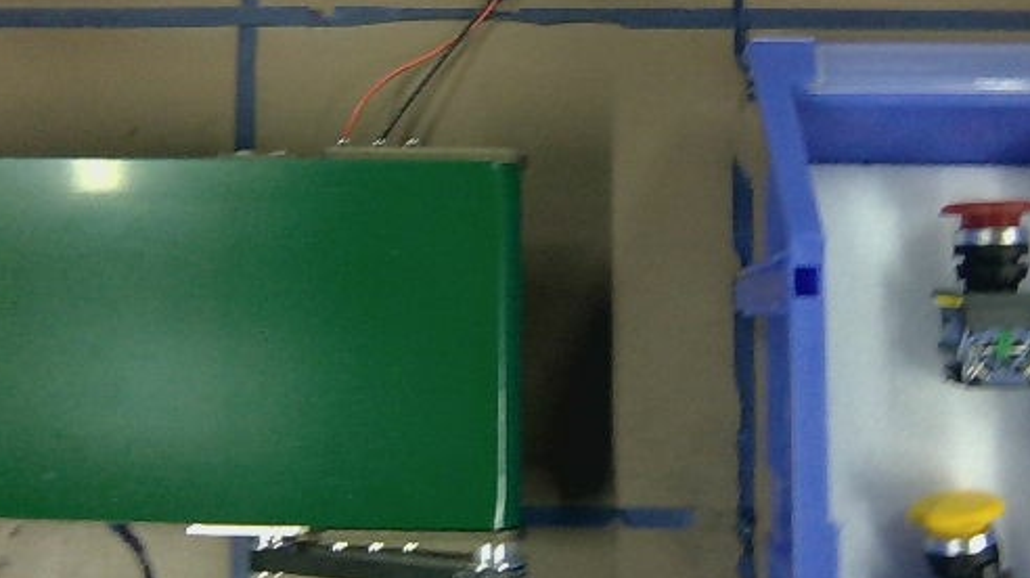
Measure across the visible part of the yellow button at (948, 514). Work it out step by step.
Physical span ≈ 3.6 cm
Edge pixels: (911, 519), (1003, 509)
Apparent span = √((1003 - 911)² + (519 - 509)²) = 93 px
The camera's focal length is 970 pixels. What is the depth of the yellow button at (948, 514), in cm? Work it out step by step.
Distance = focal length × physical span / apparent span = 970 × 3.6 / 93 = 37.5 cm
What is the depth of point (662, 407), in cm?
46.0
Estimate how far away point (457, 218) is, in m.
0.397
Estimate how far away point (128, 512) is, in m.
0.398
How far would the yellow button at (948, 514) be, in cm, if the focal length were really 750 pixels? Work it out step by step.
Distance = focal length × physical span / apparent span = 750 × 3.6 / 93 = 29.0 cm
